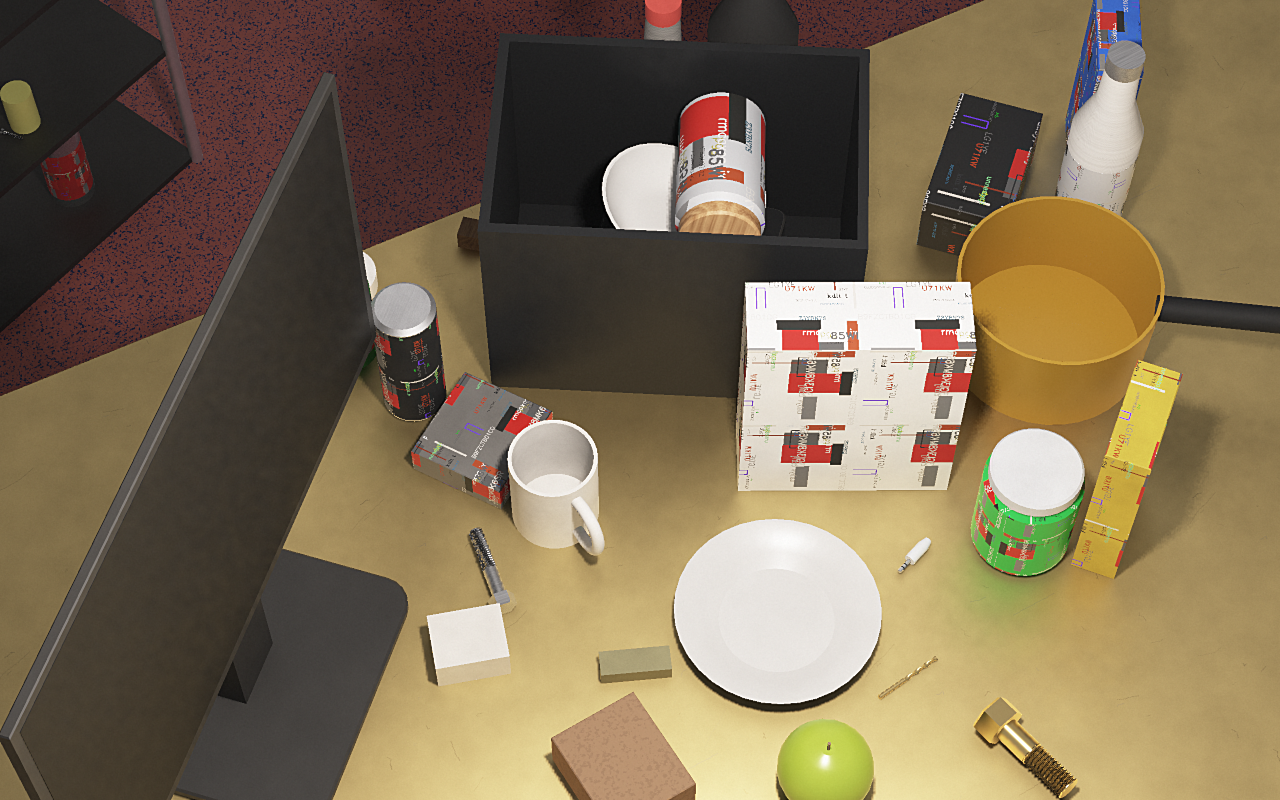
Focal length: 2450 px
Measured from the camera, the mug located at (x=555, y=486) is 6.6 feet away.
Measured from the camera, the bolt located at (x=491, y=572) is 6.4 feet away.
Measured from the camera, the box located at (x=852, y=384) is 6.2 feet away.
